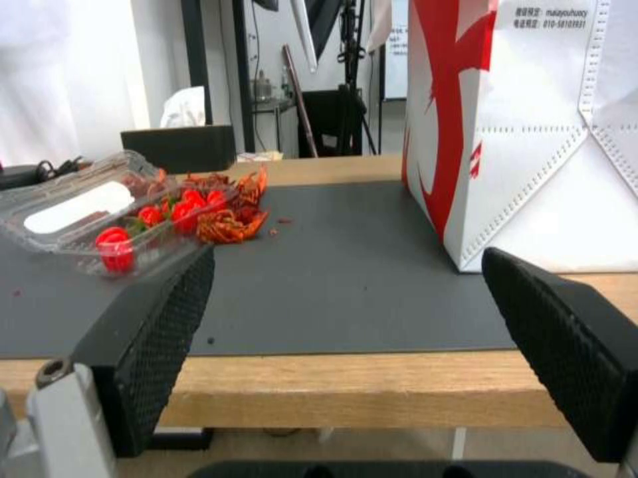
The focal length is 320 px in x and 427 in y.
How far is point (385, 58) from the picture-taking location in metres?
2.472

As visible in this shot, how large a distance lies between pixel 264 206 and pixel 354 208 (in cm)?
14.1

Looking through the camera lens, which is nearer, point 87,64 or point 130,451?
point 130,451

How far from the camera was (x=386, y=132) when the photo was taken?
2775 millimetres

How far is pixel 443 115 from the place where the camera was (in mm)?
316

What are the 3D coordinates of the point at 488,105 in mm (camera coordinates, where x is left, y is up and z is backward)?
(-132, 80, -256)

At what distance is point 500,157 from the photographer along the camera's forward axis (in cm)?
26.5

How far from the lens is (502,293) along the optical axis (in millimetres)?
111

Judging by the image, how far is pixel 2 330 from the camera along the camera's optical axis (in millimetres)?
263

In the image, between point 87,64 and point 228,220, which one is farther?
point 87,64

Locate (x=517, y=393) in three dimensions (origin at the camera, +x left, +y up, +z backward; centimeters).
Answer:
(-11.0, -6.5, -18.3)

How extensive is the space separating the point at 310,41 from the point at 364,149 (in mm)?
1561

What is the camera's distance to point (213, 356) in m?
0.224

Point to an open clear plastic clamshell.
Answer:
(80, 212)

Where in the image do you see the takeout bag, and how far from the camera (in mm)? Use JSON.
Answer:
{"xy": [532, 132], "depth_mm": 260}

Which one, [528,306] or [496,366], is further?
[496,366]

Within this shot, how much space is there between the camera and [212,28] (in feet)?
3.659

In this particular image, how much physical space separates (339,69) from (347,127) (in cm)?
65.9

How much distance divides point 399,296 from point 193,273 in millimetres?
200
